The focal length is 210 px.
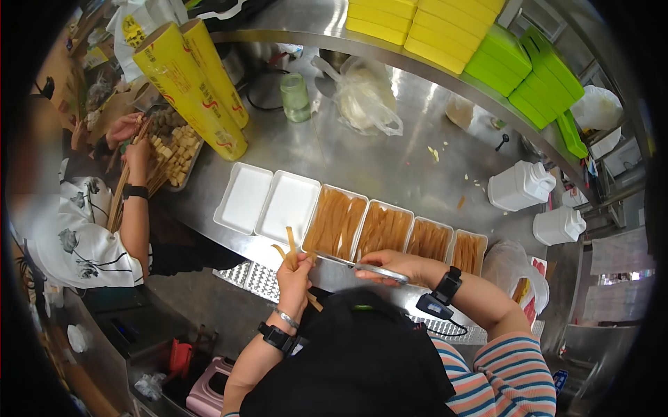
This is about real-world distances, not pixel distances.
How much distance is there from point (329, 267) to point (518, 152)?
0.818 m

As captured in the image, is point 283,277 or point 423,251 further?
point 423,251

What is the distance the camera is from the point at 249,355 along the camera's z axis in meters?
0.286

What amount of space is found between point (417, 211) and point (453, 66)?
36.9 cm

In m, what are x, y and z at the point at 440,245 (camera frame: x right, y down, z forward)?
(0.268, 0.099, 0.498)

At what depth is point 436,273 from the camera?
0.332 m

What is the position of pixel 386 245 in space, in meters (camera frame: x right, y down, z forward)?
(0.118, 0.092, 0.489)

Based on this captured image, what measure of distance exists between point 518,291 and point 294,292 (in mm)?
663

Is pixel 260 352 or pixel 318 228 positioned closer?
pixel 260 352

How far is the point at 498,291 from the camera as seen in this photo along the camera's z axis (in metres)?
0.266

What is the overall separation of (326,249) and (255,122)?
42.6 cm

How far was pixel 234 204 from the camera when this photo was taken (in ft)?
1.620

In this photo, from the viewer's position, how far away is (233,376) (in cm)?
24.7

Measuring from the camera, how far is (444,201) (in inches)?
21.30

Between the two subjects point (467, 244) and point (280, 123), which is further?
point (280, 123)

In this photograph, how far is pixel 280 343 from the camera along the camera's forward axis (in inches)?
12.62

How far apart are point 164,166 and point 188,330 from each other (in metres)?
1.155

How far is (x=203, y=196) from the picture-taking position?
0.524 metres

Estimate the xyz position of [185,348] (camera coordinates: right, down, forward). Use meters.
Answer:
(-0.808, 0.760, 0.734)

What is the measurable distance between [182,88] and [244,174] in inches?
11.64

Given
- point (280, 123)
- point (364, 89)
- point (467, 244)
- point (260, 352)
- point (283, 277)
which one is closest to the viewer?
point (260, 352)

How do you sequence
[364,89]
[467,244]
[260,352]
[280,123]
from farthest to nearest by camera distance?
[280,123]
[467,244]
[364,89]
[260,352]

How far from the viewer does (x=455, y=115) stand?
1.813 feet
